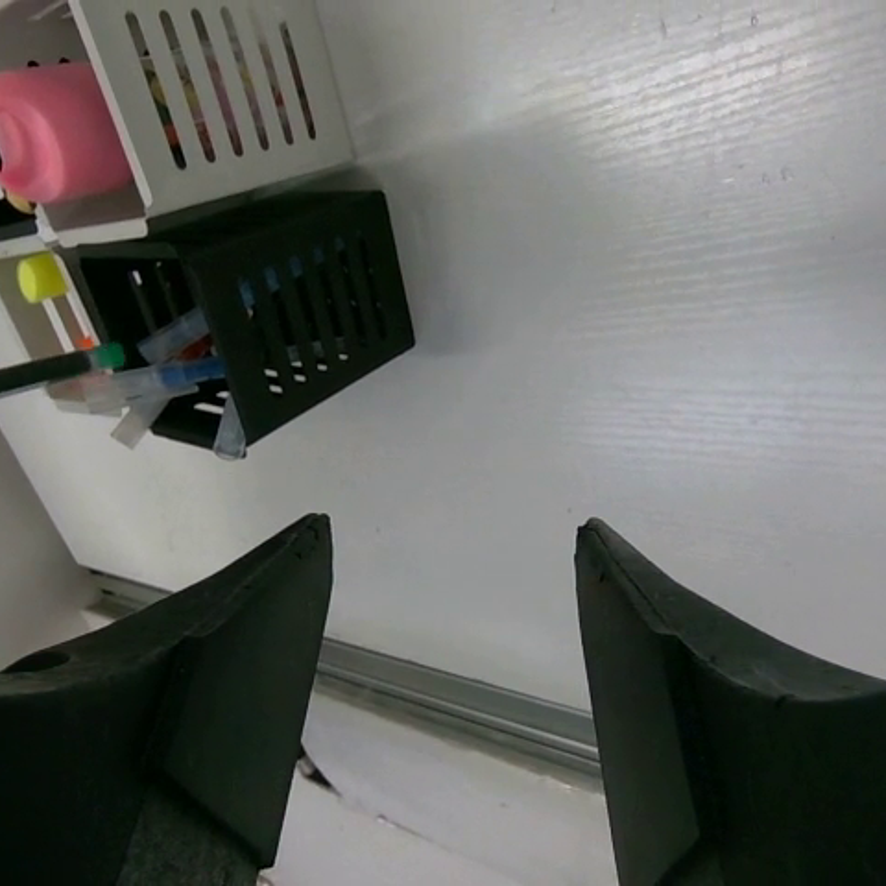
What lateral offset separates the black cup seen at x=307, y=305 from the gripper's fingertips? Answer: Left 65 mm.
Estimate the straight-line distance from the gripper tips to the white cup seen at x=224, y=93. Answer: 205 mm.
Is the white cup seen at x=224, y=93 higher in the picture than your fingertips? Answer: Yes.
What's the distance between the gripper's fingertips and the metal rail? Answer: 361 mm.
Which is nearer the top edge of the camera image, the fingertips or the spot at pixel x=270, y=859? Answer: The fingertips.
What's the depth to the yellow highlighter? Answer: 322 mm.
